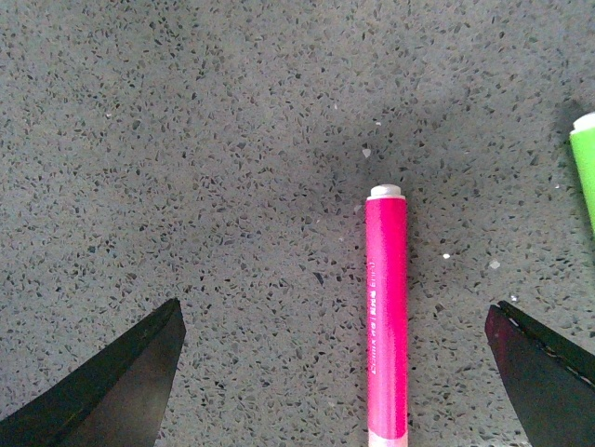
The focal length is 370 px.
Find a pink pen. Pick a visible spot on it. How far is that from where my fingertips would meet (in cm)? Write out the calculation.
Where the fingertips would meet: at (327, 311), depth ~ 10.0 cm
Pink pen: at (385, 204), depth ~ 13.9 cm
Forward = object depth - fingertip depth = 13.9 - 10.0 = 3.9 cm
Right of the fingertips ~ 2.5 cm
Down from the fingertips ~ -3.1 cm
Distance = sqrt(forward**2 + right**2 + down**2) = sqrt(3.9**2 + 2.5**2 + (-3.1)**2) = 5.6 cm
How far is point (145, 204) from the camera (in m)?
0.17
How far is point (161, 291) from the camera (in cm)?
16.7
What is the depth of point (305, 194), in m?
0.16
